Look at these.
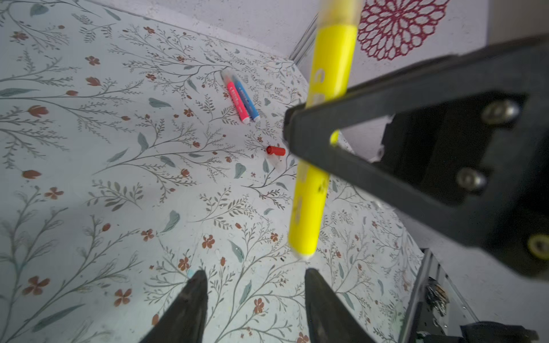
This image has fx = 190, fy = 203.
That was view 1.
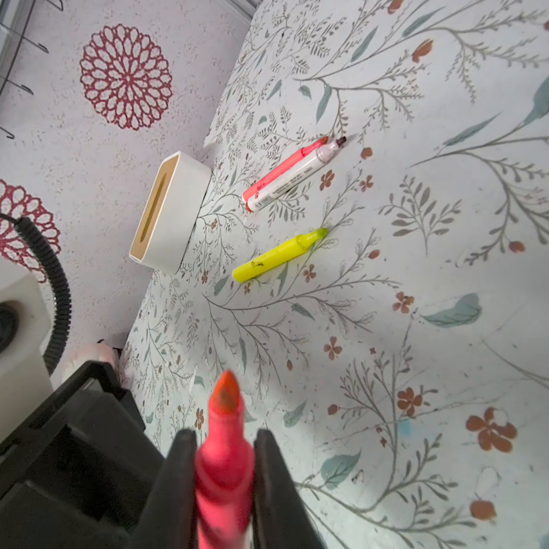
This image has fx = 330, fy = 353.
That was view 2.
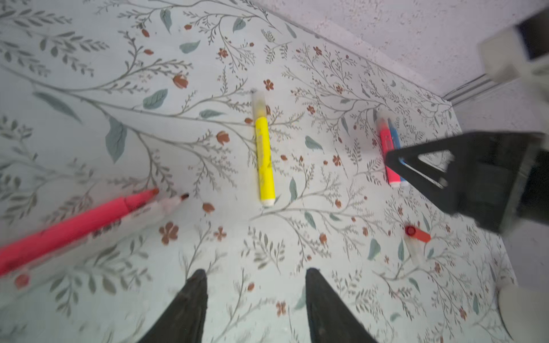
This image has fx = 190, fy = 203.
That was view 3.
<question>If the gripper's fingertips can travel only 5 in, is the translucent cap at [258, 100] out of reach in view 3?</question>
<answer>yes</answer>
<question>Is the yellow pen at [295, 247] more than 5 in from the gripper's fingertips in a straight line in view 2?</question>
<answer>yes</answer>
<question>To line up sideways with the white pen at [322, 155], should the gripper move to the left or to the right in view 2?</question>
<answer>right</answer>
